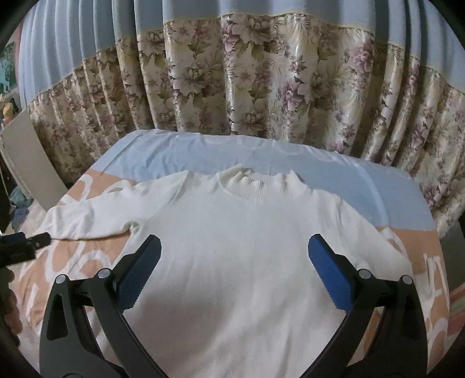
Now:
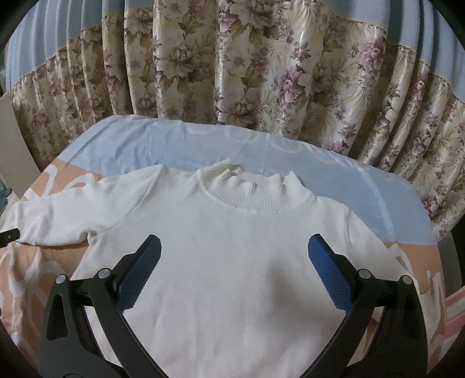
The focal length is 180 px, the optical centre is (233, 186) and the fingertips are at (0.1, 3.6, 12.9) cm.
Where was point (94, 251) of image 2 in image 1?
[136, 238]
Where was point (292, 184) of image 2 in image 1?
[292, 181]
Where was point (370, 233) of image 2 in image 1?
[361, 218]
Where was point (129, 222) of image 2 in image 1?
[165, 214]
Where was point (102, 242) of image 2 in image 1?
[143, 230]
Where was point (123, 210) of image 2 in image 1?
[159, 206]
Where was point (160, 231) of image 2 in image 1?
[188, 221]
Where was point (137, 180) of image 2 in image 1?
[168, 183]
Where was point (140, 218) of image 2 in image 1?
[174, 210]
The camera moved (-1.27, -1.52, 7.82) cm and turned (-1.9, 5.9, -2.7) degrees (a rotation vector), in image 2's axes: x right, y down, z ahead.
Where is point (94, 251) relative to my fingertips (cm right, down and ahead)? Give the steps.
Same point in image 1: (136, 238)
Lens distortion: too large to triangulate
Estimated depth ~ 17.1 cm
Right of the camera ~ -18.1 cm
Down from the camera ~ 8.6 cm
From the fingertips = (right, down, depth) - fingertips = (-18.1, 8.6, 17.1) - (0.1, 3.6, 12.9) = (-18.2, 5.0, 4.2) cm
Would the fingertips close on that exact spot? no
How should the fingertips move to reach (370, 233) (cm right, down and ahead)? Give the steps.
Same point in image 1: (361, 218)
Lens distortion: too large to triangulate
Estimated depth ~ 22.7 cm
Right of the camera ~ 23.0 cm
Down from the camera ~ 7.8 cm
From the fingertips = (right, down, depth) - fingertips = (23.0, 7.8, 22.7) - (0.1, 3.6, 12.9) = (22.9, 4.2, 9.8) cm
Would the fingertips close on that exact spot? no
